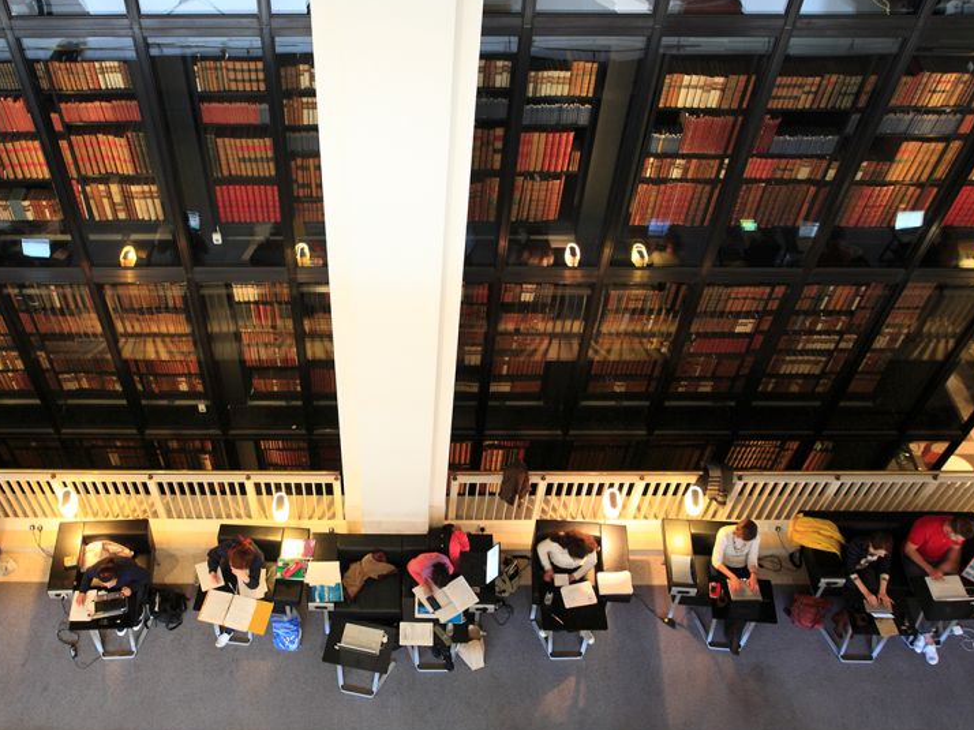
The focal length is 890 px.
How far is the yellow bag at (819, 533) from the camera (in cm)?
546.9
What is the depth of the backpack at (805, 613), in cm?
541.8
